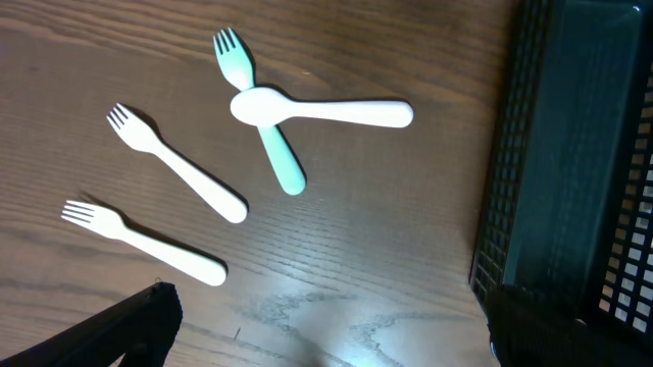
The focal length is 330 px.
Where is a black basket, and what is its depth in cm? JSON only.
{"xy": [565, 228], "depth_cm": 28.4}
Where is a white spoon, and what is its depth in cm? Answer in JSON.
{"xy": [261, 107], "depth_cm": 29.1}
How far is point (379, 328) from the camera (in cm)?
31.0
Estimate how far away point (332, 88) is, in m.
0.292
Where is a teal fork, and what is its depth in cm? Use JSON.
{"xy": [235, 61], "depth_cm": 28.8}
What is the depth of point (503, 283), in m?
0.229
